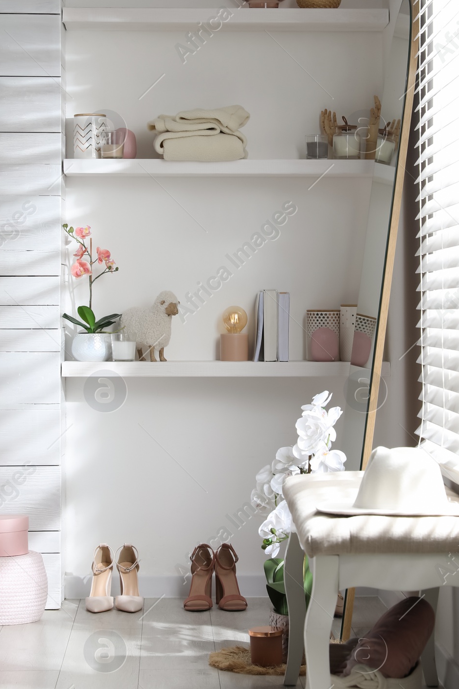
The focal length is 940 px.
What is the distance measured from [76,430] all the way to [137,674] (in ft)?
3.40

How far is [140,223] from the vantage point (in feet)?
11.3

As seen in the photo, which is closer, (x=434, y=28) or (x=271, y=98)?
(x=434, y=28)

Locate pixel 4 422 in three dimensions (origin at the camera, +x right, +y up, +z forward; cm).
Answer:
(-78, -27, 329)

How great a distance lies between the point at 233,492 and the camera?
3.49 meters

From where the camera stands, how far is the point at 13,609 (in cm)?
311

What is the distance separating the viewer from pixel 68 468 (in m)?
3.45

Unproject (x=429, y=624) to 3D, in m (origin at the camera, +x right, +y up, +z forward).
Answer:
(0.45, -0.63, 2.17)

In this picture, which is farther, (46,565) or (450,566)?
(46,565)

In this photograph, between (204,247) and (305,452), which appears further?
(204,247)

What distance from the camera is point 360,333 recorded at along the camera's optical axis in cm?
307

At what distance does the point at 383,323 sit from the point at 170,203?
1054mm

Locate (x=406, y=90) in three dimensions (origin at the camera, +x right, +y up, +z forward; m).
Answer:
(0.52, 0.74, 2.68)

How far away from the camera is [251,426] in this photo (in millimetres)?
3483

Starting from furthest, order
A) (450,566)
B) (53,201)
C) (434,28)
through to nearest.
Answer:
(53,201) > (434,28) > (450,566)

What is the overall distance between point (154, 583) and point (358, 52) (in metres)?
2.08

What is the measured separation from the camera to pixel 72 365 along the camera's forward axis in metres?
3.29

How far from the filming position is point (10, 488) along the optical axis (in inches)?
130

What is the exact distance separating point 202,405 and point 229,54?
51.1 inches

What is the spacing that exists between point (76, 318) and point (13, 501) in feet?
2.19

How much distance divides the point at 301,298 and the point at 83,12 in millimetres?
1293

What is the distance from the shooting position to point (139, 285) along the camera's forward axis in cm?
345

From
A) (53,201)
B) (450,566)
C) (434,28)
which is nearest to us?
(450,566)
